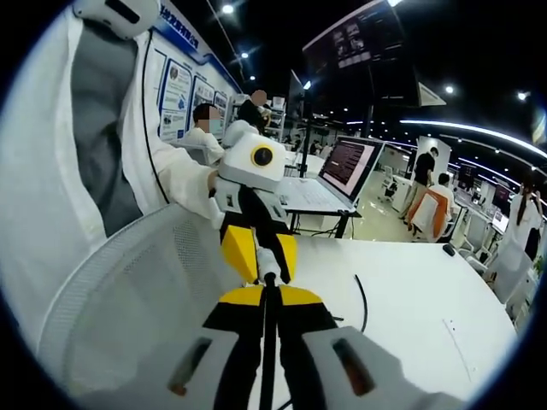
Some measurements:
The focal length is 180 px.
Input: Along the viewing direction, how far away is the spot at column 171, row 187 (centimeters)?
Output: 25.5
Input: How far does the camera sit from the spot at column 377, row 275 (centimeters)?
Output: 46.7
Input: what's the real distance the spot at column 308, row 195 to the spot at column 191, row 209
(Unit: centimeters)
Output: 44.1
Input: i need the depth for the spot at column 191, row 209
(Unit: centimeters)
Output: 26.6
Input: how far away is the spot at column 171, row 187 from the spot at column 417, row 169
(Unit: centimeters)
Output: 356.5
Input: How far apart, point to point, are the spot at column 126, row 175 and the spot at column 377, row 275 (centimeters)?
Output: 66.4
